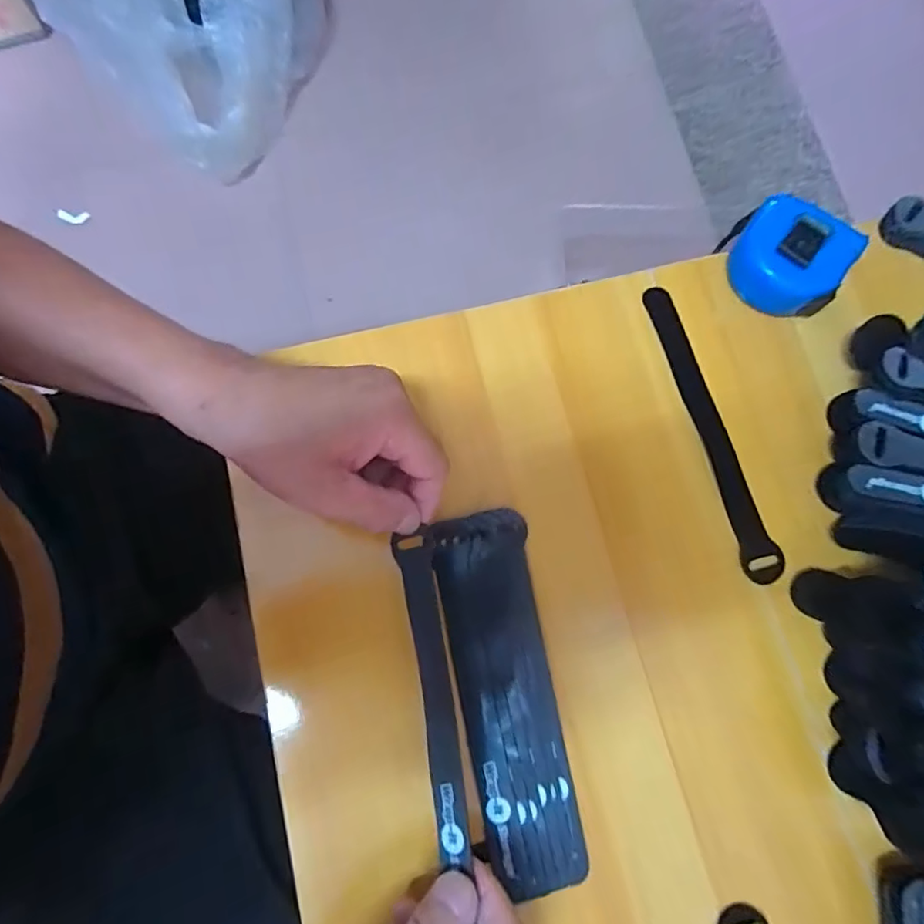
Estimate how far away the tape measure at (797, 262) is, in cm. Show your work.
Opposite edges: (820, 207), (752, 309)
Real size ≈ 8.0 cm
Size in pixels = √((820 - 752)² + (309 - 207)²) = 123 px
Focal length ≈ 560 px
Depth = focal length · real size / size in pixels = 560 · 8.0 / 123 = 36.4 cm
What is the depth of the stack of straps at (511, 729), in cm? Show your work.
Opposite edges: (474, 512), (544, 897)
Real size ≈ 22.3 cm
Size in pixels = √((544 - 474)² + (897 - 512)²) = 391 px
Depth = focal length · real size / size in pixels = 560 · 22.3 / 391 = 31.9 cm
